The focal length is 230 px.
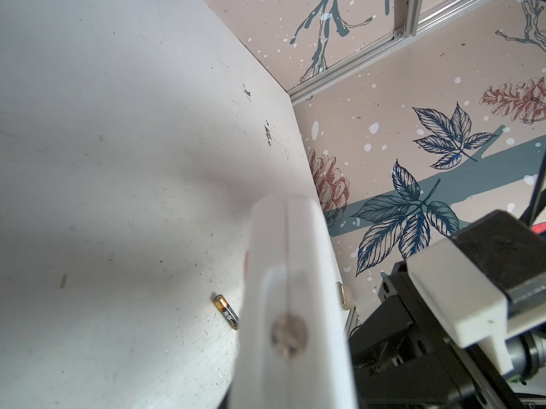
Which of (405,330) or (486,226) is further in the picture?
(405,330)

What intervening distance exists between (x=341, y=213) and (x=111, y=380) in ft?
2.351

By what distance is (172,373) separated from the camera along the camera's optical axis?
19.6 cm

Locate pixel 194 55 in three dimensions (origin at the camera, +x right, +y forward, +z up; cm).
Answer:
(-11.8, 35.3, 21.1)

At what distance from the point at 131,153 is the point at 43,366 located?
0.496 feet

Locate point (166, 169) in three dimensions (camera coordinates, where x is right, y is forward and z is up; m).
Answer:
(-0.110, 0.249, 0.035)

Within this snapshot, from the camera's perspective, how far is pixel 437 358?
0.414 ft

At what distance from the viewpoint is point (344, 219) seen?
78.0cm

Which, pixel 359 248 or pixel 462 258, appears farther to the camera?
pixel 359 248

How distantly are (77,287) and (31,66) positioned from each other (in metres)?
0.147

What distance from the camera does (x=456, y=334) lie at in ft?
0.282

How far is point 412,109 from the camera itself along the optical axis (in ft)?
2.219

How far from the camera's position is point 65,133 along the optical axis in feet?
0.585

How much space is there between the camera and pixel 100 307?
0.547 ft

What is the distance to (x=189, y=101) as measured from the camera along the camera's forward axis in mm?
314

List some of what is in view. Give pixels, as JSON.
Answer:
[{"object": "remote", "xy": [292, 283]}]

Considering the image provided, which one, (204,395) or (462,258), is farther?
(204,395)

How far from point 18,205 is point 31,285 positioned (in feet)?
0.147
